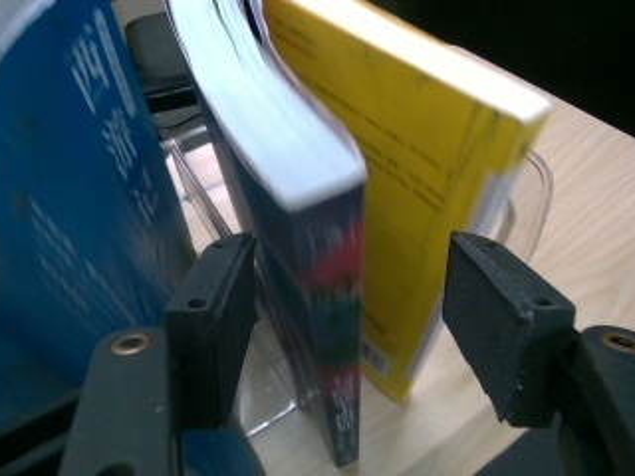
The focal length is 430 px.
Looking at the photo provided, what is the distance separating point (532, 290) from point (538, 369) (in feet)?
0.042

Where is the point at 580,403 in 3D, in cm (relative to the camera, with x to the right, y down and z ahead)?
(3.7, 2.4, 6.2)

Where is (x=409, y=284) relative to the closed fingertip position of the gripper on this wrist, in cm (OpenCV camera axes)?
(3.6, 1.5, 9.3)

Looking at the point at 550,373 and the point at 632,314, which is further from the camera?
the point at 632,314

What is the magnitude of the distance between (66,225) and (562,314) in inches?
4.62

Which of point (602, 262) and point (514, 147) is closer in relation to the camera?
point (514, 147)

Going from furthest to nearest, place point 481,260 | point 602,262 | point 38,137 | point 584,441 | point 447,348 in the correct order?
point 602,262
point 447,348
point 38,137
point 481,260
point 584,441

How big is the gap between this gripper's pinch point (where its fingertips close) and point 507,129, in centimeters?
6.3

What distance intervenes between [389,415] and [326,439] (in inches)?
2.09

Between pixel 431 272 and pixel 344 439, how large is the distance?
10.5 centimetres

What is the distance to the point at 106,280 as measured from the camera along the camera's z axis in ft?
0.425

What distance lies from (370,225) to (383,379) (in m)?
0.126

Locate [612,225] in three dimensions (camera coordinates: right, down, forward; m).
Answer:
(0.264, -0.012, 0.388)

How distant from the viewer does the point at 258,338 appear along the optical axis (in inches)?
12.54

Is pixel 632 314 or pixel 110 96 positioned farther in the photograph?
pixel 632 314

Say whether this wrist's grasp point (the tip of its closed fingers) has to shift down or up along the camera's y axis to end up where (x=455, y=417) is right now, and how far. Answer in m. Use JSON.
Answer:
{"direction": "down", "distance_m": 0.111}

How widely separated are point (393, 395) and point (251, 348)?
106mm

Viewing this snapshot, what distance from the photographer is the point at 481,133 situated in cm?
13.4

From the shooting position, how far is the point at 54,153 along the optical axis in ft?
0.402

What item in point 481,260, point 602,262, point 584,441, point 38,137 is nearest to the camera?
point 584,441

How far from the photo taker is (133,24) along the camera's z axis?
1.159m

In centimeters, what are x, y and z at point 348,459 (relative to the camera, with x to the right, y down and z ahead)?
(1.8, 13.2, 25.7)

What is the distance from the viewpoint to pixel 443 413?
28.7 centimetres

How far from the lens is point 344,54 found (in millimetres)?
157

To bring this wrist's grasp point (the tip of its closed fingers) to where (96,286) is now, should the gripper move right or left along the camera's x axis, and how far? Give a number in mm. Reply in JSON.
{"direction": "left", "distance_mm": 70}

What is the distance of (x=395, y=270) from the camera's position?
209mm

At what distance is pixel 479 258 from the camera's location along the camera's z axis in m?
0.085
